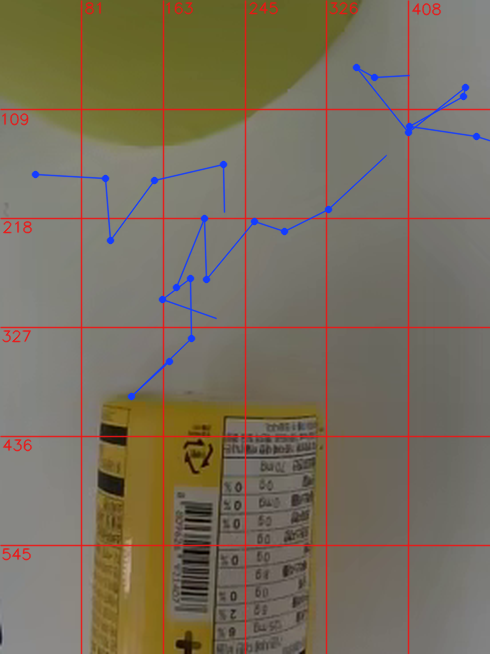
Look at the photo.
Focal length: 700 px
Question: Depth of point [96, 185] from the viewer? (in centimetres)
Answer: 25.6 cm

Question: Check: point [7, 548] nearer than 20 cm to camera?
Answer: no

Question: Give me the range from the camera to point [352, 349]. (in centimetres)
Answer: 22.4 cm

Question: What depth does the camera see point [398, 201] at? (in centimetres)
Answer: 22.6 cm

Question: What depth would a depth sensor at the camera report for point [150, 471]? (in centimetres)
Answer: 17.1 cm

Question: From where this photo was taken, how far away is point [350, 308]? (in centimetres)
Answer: 22.6 cm

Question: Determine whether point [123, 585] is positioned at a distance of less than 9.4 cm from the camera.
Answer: no

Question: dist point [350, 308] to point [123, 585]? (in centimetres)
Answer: 11.0 cm

